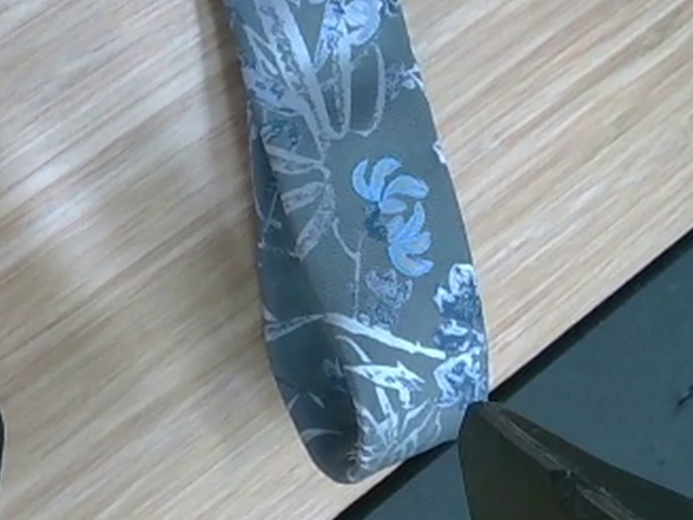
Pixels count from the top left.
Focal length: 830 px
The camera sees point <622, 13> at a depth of 263 mm.
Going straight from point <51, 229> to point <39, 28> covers 47 mm.
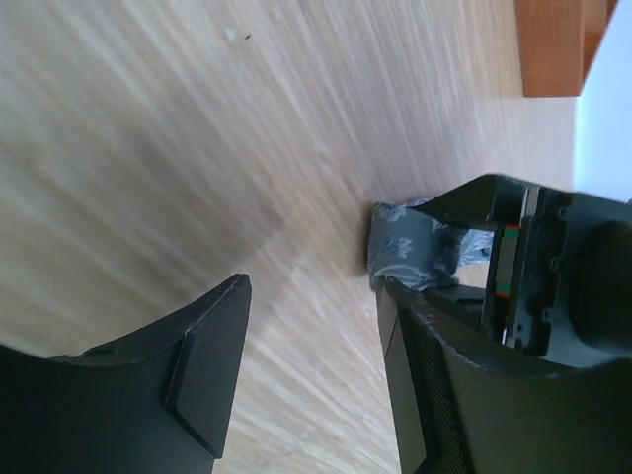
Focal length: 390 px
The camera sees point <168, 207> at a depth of 130 mm.
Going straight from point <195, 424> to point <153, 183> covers 76 mm.
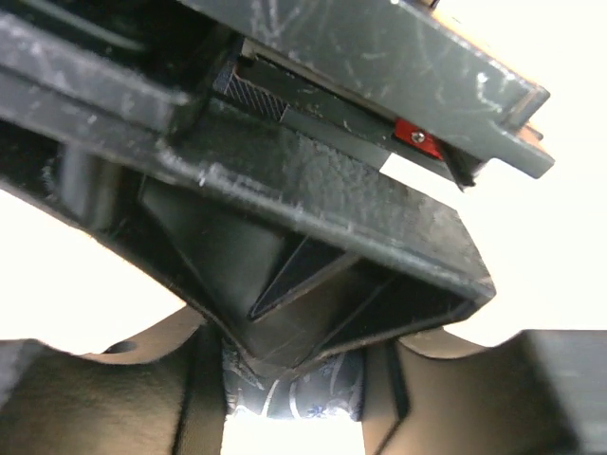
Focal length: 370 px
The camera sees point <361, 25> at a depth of 38 mm.
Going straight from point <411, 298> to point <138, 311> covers 122 mm.
